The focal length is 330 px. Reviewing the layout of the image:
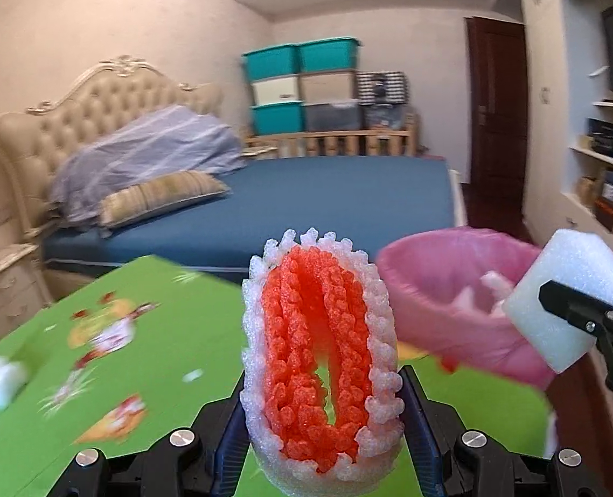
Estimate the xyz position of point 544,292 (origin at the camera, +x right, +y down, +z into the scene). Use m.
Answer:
(0.135, 0.021, 0.154)

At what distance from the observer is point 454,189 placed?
4.940ft

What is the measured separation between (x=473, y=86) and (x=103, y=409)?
3.850m

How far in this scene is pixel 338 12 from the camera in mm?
3315

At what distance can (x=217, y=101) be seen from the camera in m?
2.766

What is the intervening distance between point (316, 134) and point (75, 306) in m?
3.030

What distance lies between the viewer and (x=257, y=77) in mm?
3158

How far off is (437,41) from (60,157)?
12.116 feet

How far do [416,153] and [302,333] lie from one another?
10.826ft

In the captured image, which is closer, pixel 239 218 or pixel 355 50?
pixel 239 218

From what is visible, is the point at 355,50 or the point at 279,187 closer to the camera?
the point at 279,187

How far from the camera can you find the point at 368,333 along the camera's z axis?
0.328 feet

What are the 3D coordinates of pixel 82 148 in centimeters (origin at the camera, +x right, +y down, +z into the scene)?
(-113.2, -54.4, 135.6)

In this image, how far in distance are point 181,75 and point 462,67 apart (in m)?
2.867

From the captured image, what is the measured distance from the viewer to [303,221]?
0.987 m

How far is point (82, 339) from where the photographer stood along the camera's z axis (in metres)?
0.310

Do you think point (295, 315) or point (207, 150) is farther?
point (207, 150)

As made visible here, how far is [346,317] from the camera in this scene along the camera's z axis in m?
0.102

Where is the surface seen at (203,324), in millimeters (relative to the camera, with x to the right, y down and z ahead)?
(-105, 74, 320)

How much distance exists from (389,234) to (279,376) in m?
0.786

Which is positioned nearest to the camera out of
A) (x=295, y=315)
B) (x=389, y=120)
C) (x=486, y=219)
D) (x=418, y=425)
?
(x=418, y=425)

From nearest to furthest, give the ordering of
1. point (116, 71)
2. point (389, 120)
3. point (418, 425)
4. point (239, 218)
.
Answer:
point (418, 425) < point (239, 218) < point (116, 71) < point (389, 120)

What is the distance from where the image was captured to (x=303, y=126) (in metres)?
3.216
